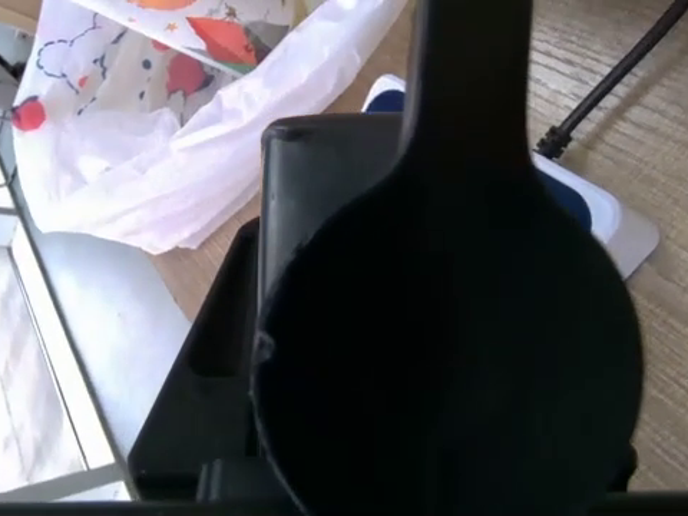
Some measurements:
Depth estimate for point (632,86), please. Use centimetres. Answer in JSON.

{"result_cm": 16.8}

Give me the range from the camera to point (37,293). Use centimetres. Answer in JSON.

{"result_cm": 217.6}

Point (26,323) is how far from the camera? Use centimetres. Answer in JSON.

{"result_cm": 208.4}

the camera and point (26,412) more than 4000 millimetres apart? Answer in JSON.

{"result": false}

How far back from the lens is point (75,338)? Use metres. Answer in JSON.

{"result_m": 1.952}

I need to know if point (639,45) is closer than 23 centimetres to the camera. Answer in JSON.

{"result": true}

